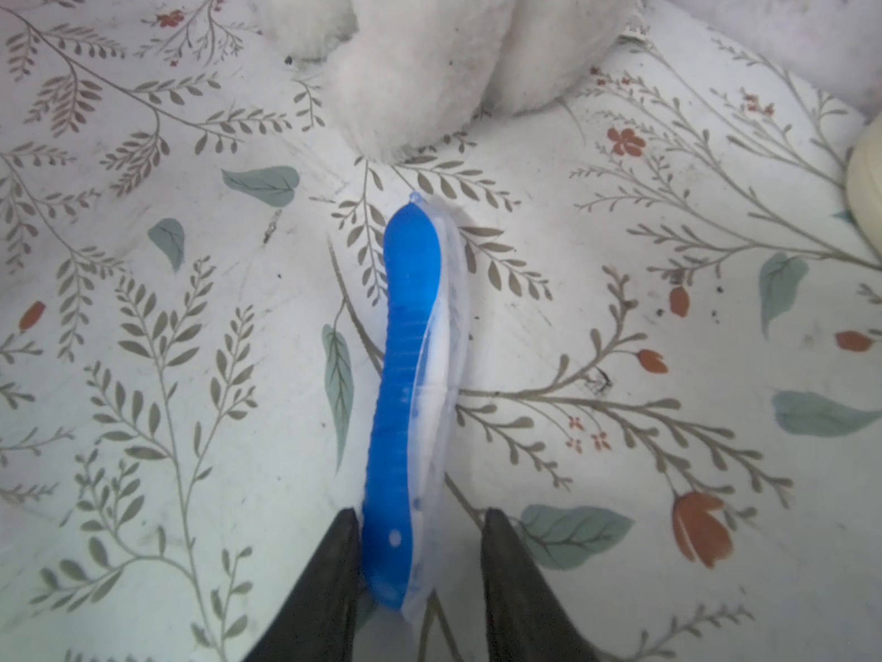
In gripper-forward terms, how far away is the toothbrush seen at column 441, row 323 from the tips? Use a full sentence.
Ignoring sideways offset, the toothbrush seen at column 441, row 323 is ahead of the fingertips along the tool axis by 2.7 cm.
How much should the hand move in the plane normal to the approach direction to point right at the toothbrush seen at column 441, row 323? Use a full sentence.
The in-plane displacement from the gripper axis to the toothbrush seen at column 441, row 323 amounts to 0.5 cm to the right and 4.2 cm up.
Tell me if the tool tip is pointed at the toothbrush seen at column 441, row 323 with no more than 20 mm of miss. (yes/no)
No.
